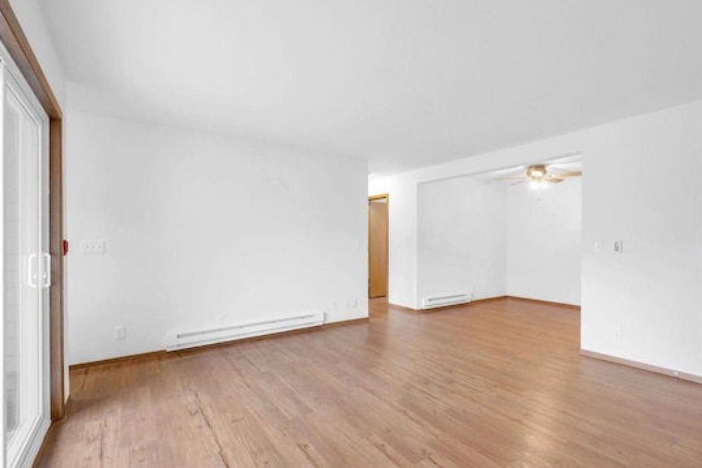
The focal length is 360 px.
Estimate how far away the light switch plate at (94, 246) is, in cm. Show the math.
Edge pixels: (81, 246), (105, 246)
Real span ≈ 23.7 cm
Span in pixels = 105 − 81 = 24 px
Depth = focal length × real span / span in pixels = 360 × 23.7 / 24 = 355.5 cm
